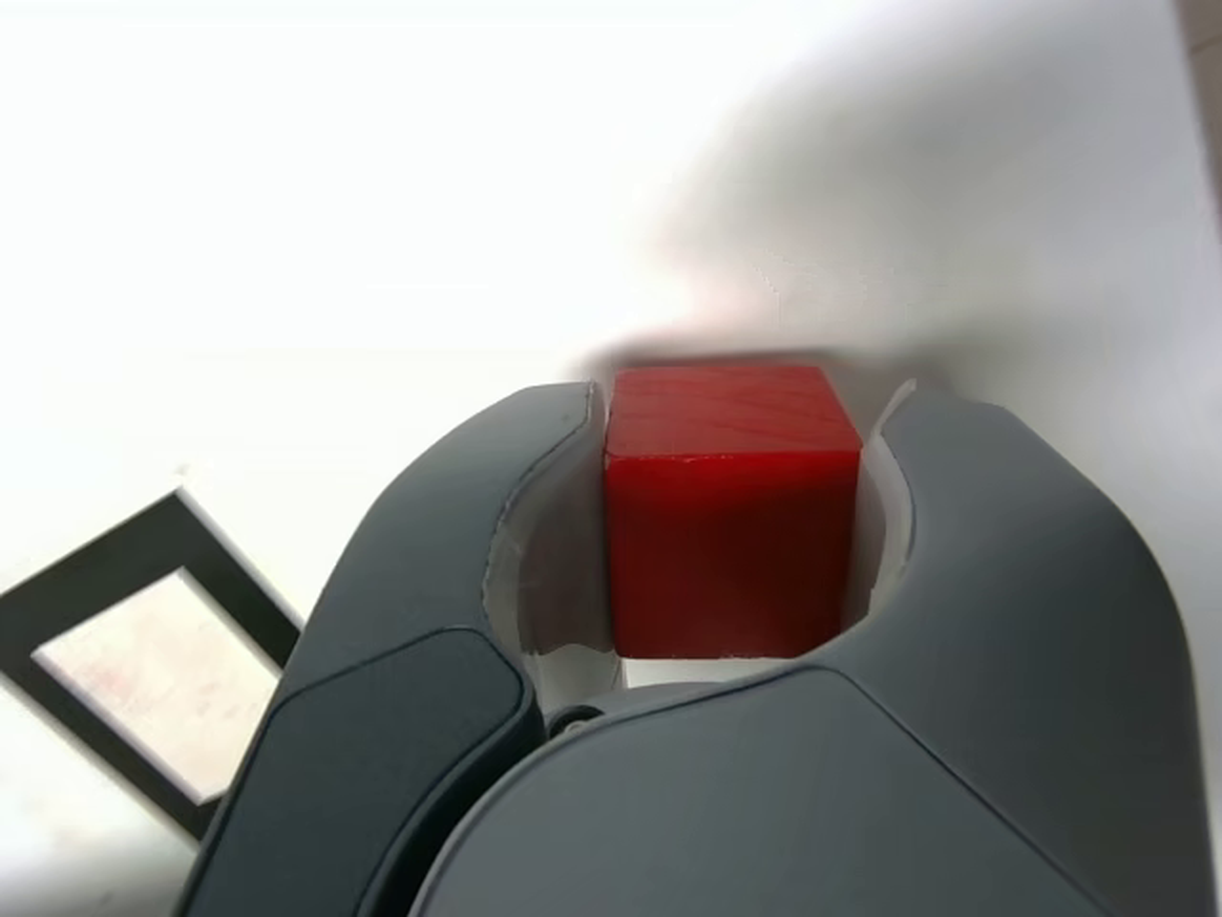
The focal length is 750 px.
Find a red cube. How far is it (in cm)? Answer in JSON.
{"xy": [732, 459], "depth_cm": 11.0}
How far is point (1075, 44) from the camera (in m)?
0.132
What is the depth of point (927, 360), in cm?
16.0
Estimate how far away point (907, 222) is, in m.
0.148
